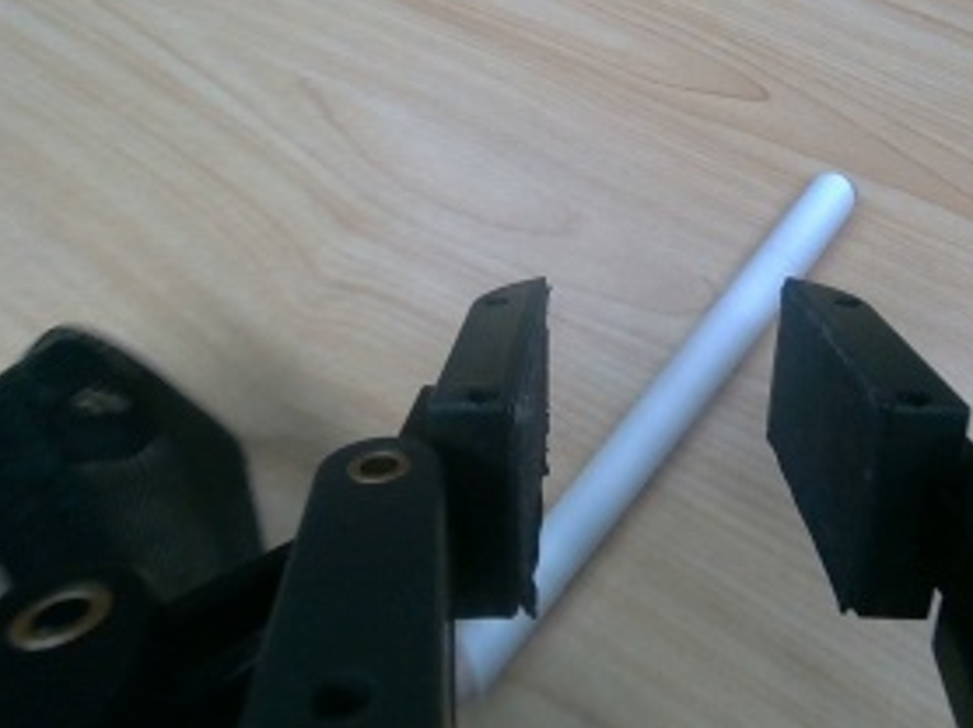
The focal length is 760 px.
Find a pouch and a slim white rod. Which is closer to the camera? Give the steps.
Pouch: at (75, 453), depth ≈ 11.5 cm
Slim white rod: at (722, 320), depth ≈ 17.5 cm
Comparison: 11.5 < 17.5
Closer to the camera: pouch
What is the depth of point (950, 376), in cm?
17.8
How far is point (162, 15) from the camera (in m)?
0.240
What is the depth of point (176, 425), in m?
0.132
